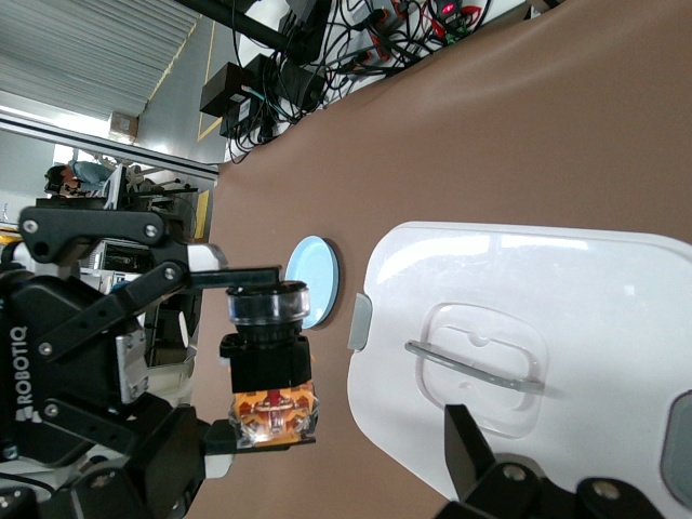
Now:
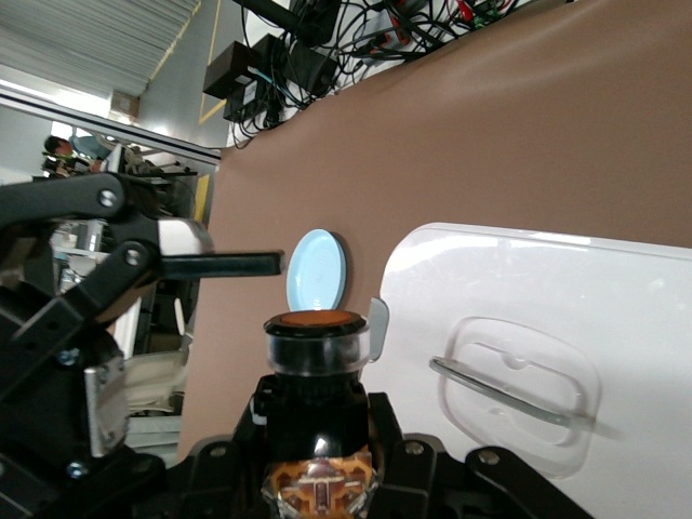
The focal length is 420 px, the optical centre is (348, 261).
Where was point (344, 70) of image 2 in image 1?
[331, 86]
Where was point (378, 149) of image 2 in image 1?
[365, 158]
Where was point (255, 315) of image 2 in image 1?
hidden
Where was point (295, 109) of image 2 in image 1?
[287, 124]
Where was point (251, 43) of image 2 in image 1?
[243, 63]
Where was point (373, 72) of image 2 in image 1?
[358, 87]
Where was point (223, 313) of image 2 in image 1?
[225, 321]
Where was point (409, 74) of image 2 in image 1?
[389, 87]
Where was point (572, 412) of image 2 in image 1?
[525, 379]
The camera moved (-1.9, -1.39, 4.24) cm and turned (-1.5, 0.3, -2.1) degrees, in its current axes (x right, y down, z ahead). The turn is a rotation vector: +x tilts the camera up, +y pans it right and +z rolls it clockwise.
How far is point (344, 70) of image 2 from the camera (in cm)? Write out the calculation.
Match in image 1: (331, 86)
Lens distortion: small
Corrected for the turn = (331, 86) rotated by (1.5, -0.3, 2.1) degrees = (335, 72)
Parallax in x = 335 - 344 = -9 px, too small to triangulate
Depth by eye ≈ 84.8 cm
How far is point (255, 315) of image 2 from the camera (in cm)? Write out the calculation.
Match in image 1: hidden, so can't triangulate
Depth by eye ≈ 100.1 cm
